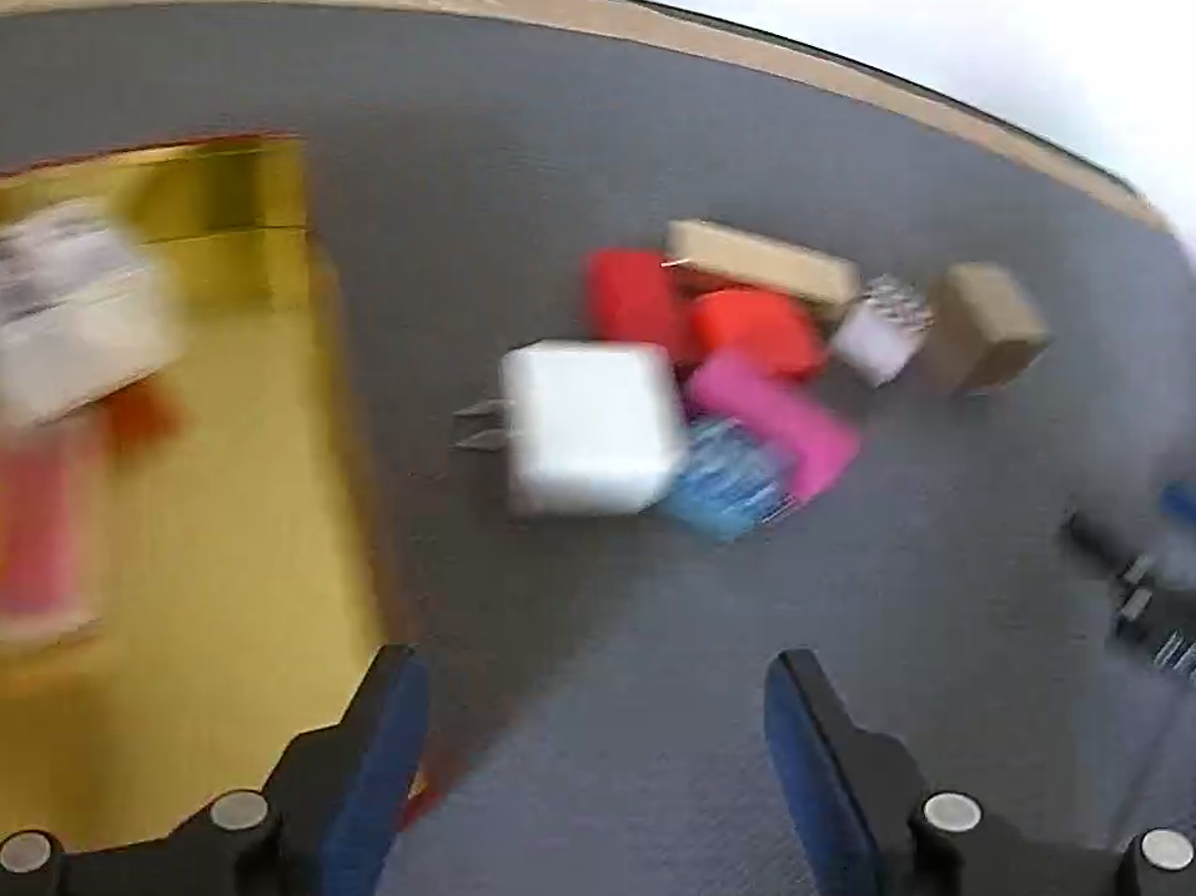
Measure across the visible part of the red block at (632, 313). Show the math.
Physical span: about 4.1 cm
Endpoints: (593, 328), (681, 296)
Span in pixels = sqrt((681 - 593)^2 + (328 - 296)^2) = 94 px
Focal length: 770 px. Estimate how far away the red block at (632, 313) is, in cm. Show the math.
Depth = focal length * physical span / span in pixels = 770 * 4.1 / 94 = 33.6 cm
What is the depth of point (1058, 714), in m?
0.29
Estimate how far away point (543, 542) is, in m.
0.27
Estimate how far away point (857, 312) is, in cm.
34.5
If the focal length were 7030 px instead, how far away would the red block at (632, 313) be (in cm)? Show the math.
Depth = focal length * physical span / span in pixels = 7030 * 4.1 / 94 = 306.6 cm
